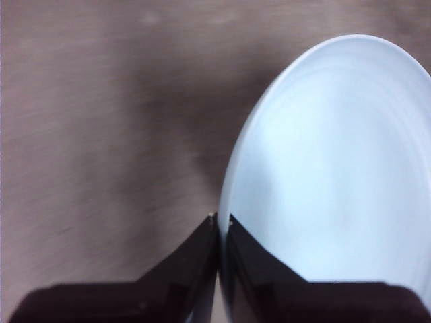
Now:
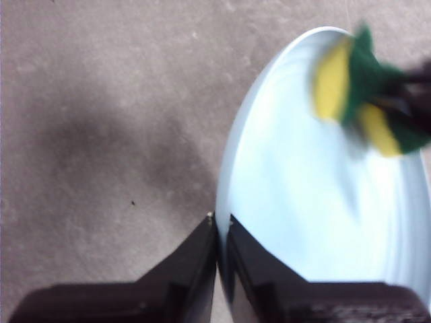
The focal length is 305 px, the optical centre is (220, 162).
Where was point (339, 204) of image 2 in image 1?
out of view
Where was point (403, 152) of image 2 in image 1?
out of view
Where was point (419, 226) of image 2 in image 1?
out of view
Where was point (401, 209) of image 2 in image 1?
out of view
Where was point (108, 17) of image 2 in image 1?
out of view
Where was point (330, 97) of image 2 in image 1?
out of view
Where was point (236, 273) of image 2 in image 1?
on the gripper
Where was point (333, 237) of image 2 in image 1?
out of view
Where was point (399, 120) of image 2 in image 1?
out of view
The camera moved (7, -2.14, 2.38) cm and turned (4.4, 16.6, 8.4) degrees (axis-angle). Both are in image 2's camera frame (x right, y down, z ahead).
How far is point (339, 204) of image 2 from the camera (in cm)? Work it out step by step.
In image 1: out of view, so can't triangulate
Depth by eye ≈ 18.8 cm
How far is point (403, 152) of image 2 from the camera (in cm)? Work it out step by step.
In image 1: out of view, so can't triangulate
Depth by eye ≈ 20.6 cm
